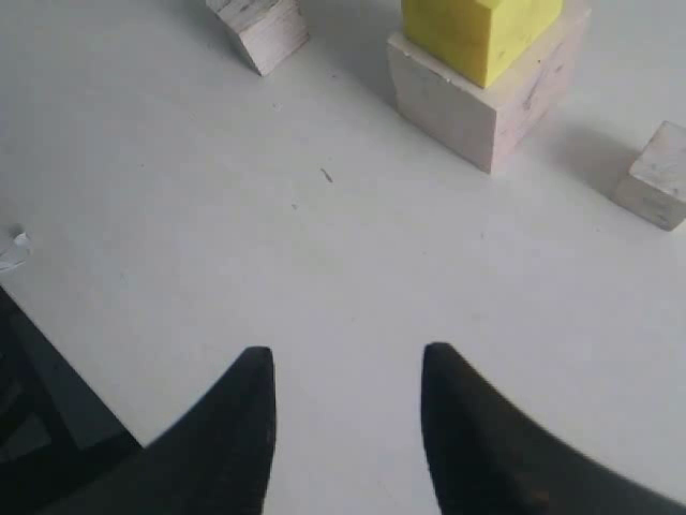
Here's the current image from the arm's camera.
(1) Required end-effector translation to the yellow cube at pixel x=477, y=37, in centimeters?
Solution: right 6.6 centimetres, up 7.4 centimetres, forward 17.0 centimetres
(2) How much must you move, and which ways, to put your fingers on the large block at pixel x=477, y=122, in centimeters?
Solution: right 8.0 centimetres, up 2.8 centimetres, forward 20.9 centimetres
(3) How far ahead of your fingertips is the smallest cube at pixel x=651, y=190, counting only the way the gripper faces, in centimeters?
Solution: approximately 18.0 centimetres
